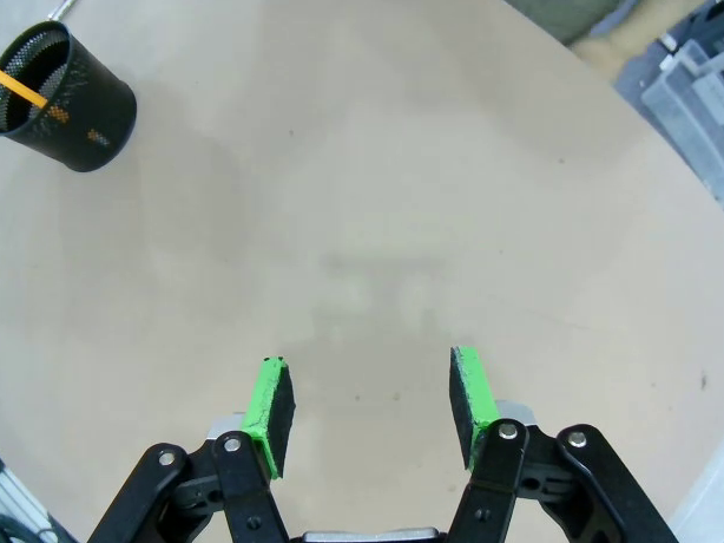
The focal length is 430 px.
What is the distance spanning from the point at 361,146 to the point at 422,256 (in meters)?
0.09

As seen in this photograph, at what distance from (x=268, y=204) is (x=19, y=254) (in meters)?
0.23

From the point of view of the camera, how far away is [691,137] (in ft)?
4.00

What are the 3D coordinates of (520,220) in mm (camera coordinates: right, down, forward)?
(111, -36, 285)

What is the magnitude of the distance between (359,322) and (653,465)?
0.938 feet

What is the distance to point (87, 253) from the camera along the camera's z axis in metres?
0.28

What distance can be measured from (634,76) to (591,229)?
1.43m

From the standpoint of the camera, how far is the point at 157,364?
0.28 meters

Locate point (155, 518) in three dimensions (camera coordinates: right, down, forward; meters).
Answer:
(-0.052, 0.061, 0.085)

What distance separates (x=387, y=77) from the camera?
287mm

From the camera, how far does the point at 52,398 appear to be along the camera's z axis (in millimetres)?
271

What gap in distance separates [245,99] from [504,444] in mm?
278

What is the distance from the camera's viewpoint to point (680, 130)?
4.013ft

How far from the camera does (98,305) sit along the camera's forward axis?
10.84 inches

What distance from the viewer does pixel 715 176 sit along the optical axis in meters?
1.20

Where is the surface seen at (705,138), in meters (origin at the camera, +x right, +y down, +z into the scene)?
(1.329, -0.521, 1.214)

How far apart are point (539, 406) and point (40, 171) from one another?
1.429 feet

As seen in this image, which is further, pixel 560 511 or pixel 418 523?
pixel 418 523

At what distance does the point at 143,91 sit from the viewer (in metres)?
0.28

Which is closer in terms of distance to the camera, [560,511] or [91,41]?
[560,511]
